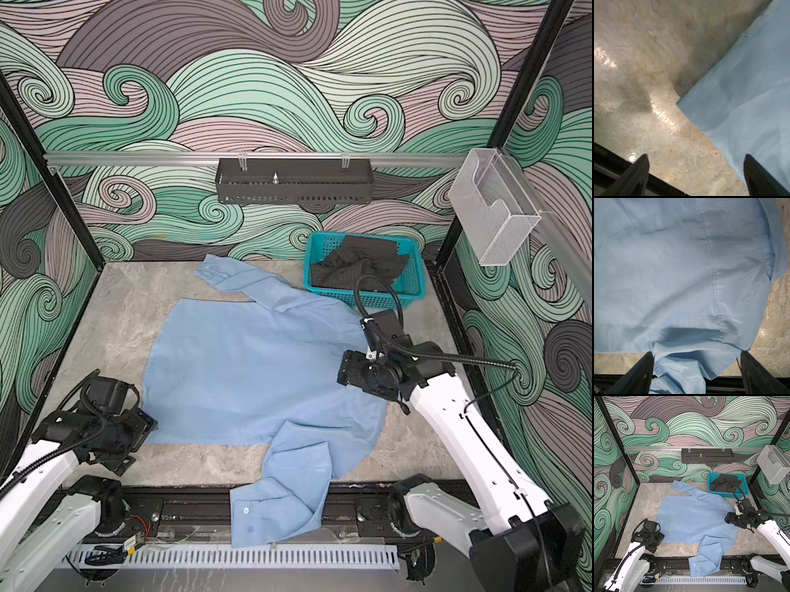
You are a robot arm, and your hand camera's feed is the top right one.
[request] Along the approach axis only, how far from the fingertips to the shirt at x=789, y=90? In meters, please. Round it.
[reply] 0.07 m.
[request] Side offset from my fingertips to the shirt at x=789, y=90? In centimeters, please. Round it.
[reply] 11 cm right.
